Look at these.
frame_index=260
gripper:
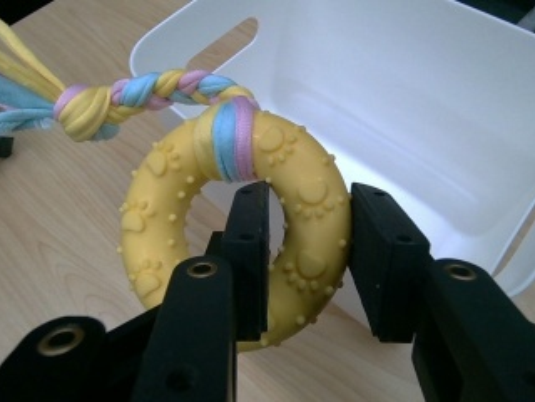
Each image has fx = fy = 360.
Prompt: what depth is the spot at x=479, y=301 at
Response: 6.0 cm.

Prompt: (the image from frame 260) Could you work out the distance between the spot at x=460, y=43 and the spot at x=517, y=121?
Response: 6.8 cm.

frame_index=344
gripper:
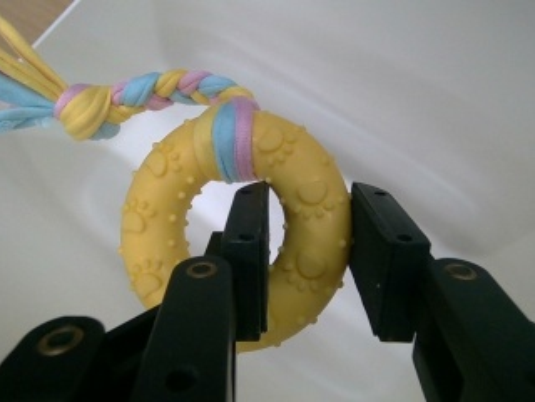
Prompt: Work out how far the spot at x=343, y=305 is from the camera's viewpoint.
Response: 21.9 cm.

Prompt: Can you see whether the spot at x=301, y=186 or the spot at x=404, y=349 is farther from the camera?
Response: The spot at x=404, y=349.

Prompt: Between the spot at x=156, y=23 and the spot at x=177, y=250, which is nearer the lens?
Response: The spot at x=177, y=250.

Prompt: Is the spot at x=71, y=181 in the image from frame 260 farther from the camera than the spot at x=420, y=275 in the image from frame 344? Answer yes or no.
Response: Yes.

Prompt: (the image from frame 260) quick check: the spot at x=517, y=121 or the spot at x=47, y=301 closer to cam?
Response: The spot at x=517, y=121.

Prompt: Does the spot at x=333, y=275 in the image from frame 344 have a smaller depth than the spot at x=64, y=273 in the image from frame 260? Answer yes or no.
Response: Yes.

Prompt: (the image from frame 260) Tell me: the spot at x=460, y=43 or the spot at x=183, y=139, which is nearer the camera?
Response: The spot at x=183, y=139.

